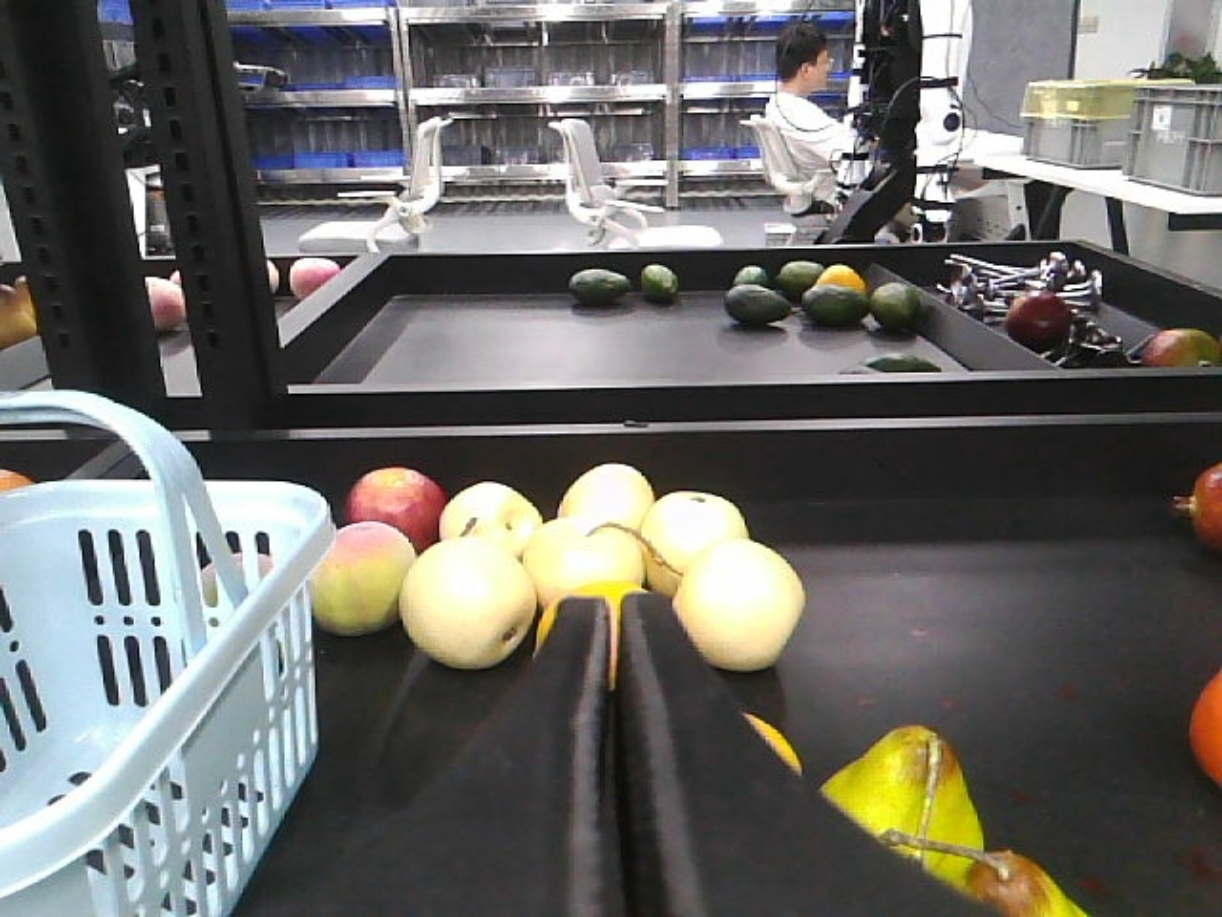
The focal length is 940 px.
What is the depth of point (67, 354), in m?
0.832
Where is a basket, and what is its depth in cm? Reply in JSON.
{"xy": [159, 725], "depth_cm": 32.6}
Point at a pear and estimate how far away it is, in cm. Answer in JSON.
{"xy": [905, 788], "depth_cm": 40.0}
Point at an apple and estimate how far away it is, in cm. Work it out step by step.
Position in the image: (468, 593)
Endpoints: (419, 556), (512, 649)
Apparent size = √((512 - 419)² + (649 - 556)²) = 132 px
Actual size ≈ 8.4 cm
Depth = focal length · actual size / apparent size = 940 · 8.4 / 132 = 59.8 cm
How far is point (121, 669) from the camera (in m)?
0.544
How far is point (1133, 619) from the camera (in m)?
0.647
